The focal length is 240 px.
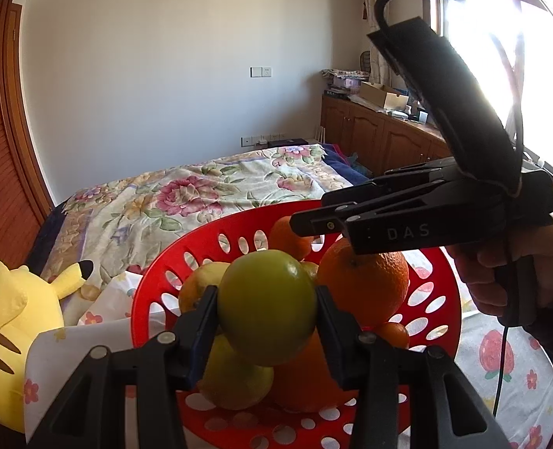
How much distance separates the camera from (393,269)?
0.150m

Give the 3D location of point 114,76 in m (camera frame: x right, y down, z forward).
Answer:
(-1.150, -1.080, 1.176)

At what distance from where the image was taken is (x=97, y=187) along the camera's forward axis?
937mm

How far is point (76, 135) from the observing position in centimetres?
126.7

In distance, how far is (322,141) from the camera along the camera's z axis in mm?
2123

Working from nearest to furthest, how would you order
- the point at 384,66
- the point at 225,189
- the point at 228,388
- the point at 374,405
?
the point at 374,405, the point at 228,388, the point at 225,189, the point at 384,66

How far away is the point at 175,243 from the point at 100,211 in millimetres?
877

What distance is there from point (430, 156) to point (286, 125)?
4.180 ft

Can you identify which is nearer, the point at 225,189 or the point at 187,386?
the point at 187,386

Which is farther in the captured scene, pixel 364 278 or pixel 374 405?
pixel 364 278

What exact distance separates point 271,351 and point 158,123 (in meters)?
1.913

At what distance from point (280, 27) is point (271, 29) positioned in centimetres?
8.2

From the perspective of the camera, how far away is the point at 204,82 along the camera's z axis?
59.89 inches

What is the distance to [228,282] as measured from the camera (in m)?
0.101

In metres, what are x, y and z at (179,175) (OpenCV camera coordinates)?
(-0.452, -0.232, 1.046)

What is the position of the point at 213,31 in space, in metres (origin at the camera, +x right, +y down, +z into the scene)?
(-0.446, -1.423, 1.283)

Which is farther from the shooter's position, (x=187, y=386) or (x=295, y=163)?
(x=295, y=163)

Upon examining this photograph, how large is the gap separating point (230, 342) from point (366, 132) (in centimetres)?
182.0

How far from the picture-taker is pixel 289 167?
3.747ft

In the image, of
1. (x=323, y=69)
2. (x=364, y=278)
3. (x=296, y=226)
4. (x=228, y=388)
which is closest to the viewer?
(x=228, y=388)

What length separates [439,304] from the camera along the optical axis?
0.159 meters

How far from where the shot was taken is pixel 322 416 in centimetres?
13.0

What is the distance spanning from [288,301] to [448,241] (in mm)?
75
